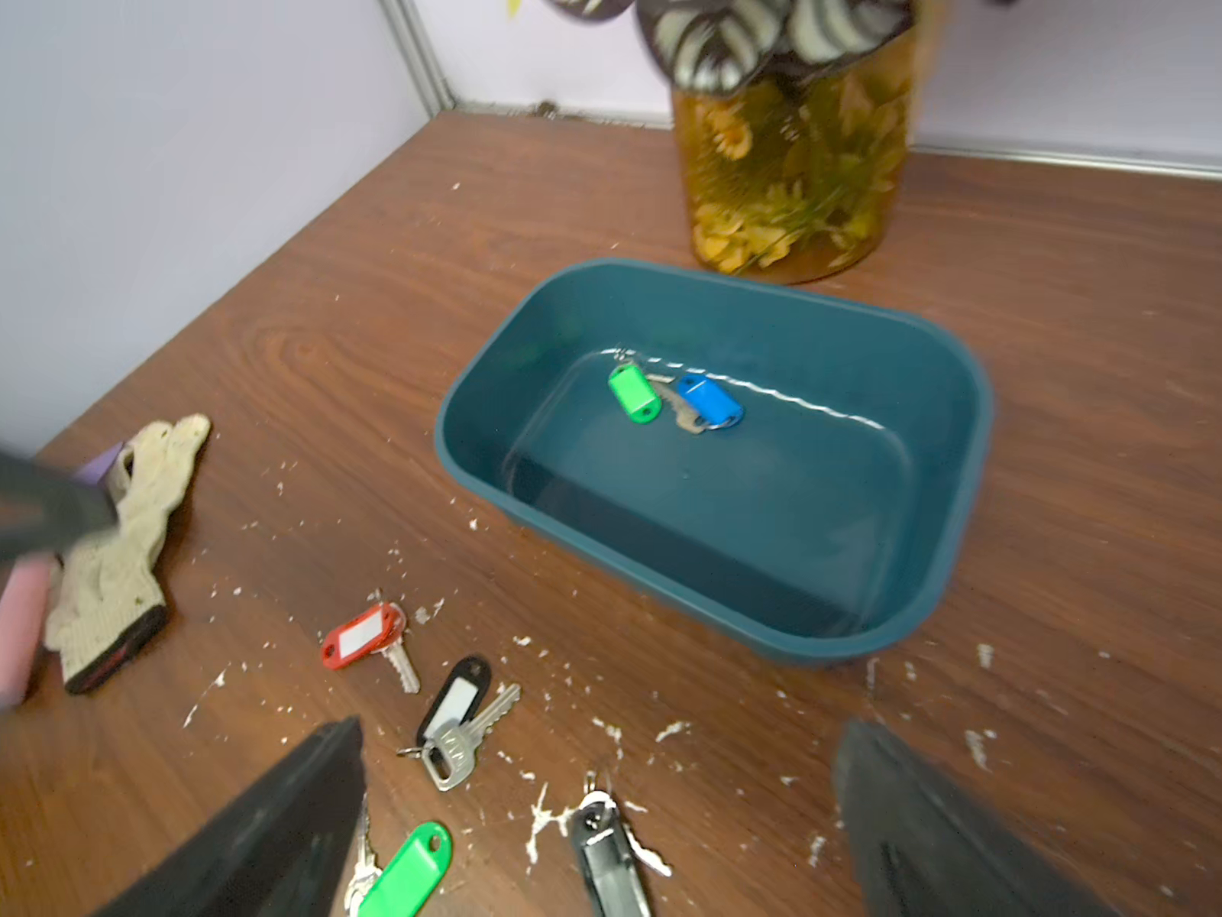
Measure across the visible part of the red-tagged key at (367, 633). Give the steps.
Physical span ≈ 5.2 cm
Edge pixels: (323, 661), (402, 612)
Span in the image = sqrt((402 - 323)^2 + (661 - 612)^2) = 93 px
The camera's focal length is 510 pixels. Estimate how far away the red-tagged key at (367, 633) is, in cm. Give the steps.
Distance = focal length * physical span / span in the image = 510 * 5.2 / 93 = 28.5 cm
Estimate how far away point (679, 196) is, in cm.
47.0
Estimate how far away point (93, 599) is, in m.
0.364
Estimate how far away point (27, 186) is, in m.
0.463
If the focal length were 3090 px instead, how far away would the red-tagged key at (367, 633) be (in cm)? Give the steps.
Distance = focal length * physical span / span in the image = 3090 * 5.2 / 93 = 172.8 cm
